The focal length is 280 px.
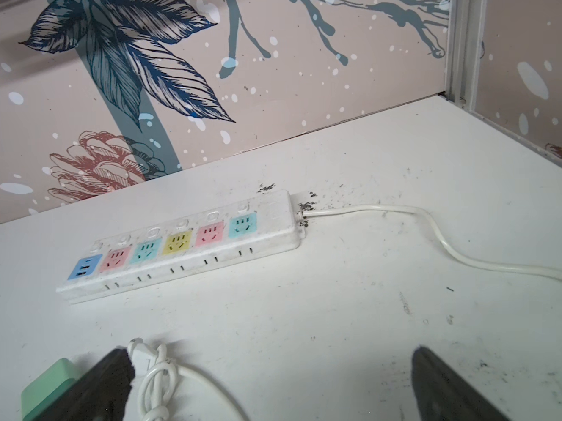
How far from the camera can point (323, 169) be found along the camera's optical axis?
0.44m

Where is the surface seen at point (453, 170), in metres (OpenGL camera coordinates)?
(0.215, 0.048, -0.364)

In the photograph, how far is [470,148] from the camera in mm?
387

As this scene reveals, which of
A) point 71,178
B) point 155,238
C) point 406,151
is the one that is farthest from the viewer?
point 71,178

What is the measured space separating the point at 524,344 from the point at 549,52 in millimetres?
355

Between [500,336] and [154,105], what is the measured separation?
0.59 m

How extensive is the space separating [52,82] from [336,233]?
0.57 metres

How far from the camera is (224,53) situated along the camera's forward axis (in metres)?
0.50

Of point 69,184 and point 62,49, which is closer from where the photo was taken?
point 62,49

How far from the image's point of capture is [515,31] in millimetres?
406

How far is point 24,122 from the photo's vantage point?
534mm

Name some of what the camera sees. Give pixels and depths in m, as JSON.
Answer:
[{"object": "power strip", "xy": [182, 252], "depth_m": 0.330}]

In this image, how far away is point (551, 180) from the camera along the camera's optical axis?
0.31 m

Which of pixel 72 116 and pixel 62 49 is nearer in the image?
pixel 62 49

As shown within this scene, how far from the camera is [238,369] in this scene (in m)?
0.24

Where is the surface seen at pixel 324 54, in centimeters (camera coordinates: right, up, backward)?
(7.9, 26.8, -51.5)

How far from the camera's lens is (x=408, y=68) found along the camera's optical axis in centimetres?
53.5

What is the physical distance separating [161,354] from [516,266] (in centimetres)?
31.1
